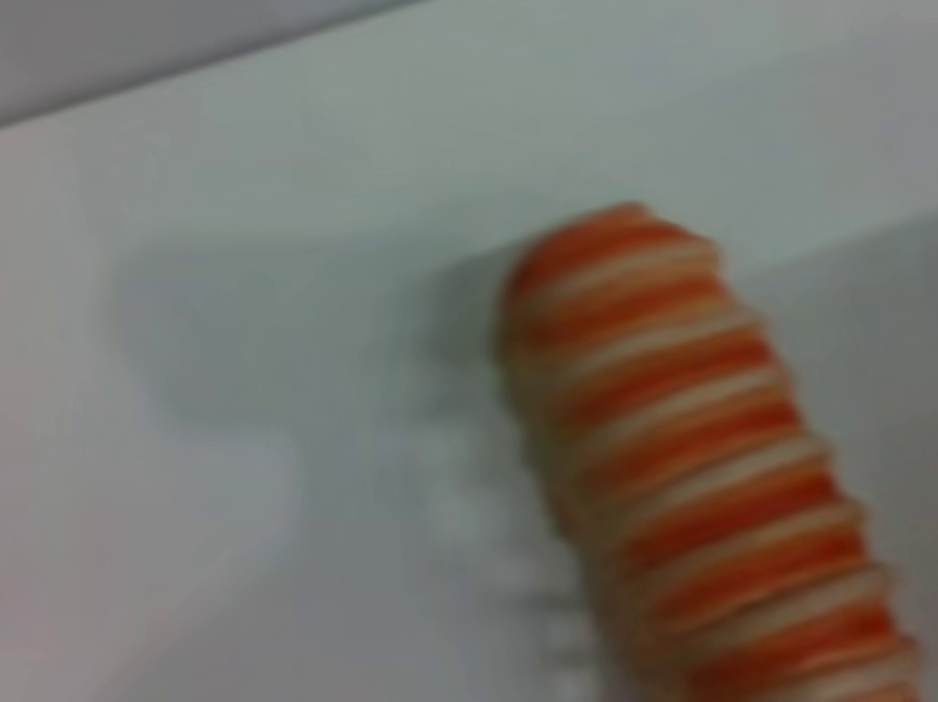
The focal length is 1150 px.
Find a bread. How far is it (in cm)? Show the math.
Location: (741, 589)
Opposite edges: (570, 540), (809, 432)
Size in the image = √((809 − 570)² + (540 − 432)²) = 262 px
Real size ≈ 5.8 cm
Distance = focal length × real size / size in the image = 1150 × 5.8 / 262 = 25.5 cm
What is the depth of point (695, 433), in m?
0.25
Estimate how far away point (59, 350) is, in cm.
30.7
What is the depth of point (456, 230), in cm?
31.9
